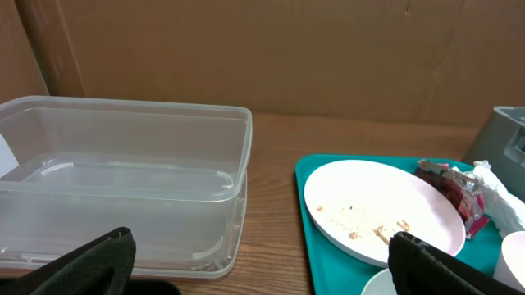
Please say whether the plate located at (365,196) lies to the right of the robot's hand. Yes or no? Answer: Yes
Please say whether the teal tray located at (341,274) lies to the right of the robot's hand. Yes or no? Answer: Yes
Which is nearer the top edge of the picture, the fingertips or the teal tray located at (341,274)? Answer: The fingertips
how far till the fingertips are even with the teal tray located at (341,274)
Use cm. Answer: 11.3 centimetres
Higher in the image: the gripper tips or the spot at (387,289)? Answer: The gripper tips
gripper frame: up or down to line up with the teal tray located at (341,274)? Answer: Down
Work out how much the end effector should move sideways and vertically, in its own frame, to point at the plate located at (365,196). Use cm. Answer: 14.0 centimetres to the right, 14.8 centimetres down
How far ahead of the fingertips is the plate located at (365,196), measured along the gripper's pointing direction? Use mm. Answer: 229 millimetres
